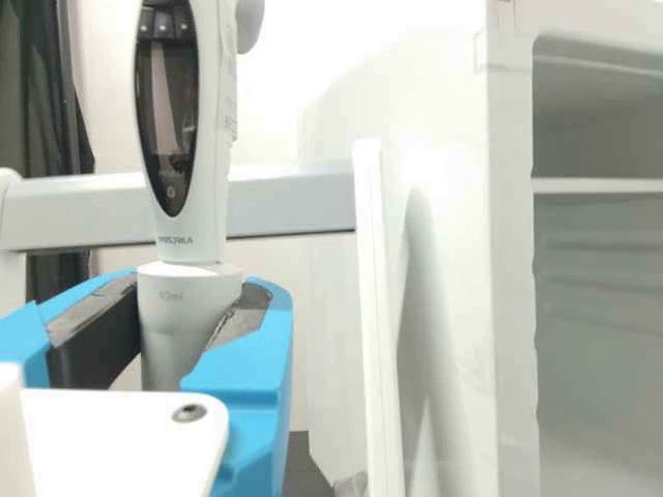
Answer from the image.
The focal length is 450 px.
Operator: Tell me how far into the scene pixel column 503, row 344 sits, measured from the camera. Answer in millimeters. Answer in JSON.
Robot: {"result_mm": 267}
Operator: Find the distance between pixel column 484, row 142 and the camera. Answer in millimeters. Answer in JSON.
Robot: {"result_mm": 262}
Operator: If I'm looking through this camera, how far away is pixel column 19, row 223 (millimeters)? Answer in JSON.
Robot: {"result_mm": 324}
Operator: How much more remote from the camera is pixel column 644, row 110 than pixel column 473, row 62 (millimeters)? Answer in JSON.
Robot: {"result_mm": 190}
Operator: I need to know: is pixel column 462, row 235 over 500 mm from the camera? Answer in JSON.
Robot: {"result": false}
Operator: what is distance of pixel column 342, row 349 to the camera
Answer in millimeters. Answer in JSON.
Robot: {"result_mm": 464}
